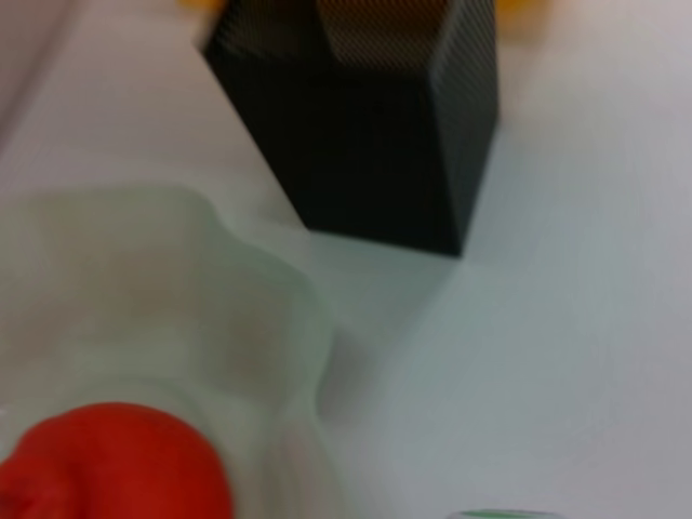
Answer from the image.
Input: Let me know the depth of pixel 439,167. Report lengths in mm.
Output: 211mm
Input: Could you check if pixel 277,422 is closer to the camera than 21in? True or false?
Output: true
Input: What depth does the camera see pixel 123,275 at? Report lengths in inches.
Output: 10.6in
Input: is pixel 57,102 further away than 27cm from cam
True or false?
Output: true
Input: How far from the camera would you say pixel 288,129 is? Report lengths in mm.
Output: 218mm
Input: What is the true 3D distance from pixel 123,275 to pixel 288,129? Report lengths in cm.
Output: 10.0cm
